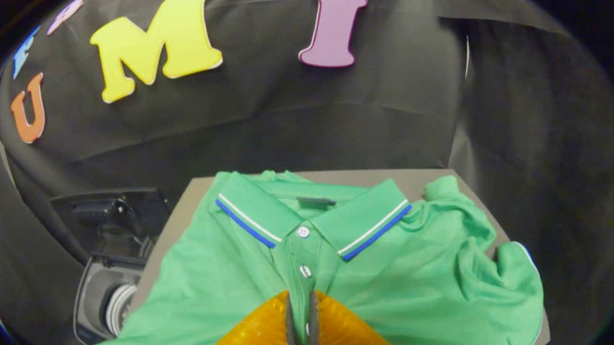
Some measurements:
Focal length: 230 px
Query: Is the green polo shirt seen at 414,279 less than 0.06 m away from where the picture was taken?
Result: nope
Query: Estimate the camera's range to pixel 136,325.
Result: roughly 0.093 m
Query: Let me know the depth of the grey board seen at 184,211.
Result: roughly 0.254 m
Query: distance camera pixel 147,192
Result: roughly 0.314 m
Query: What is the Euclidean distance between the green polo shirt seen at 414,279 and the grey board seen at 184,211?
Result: roughly 0.261 m
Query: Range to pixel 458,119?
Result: roughly 0.544 m
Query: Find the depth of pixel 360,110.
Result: roughly 0.604 m
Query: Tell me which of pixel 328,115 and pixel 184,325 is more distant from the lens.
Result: pixel 328,115
